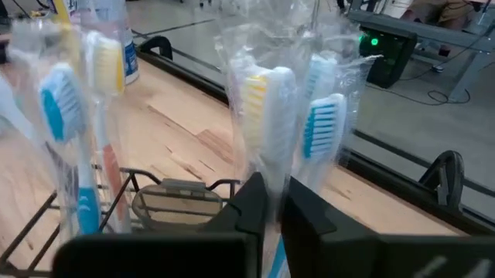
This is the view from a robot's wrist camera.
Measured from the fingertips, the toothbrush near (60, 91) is 90 millimeters away.
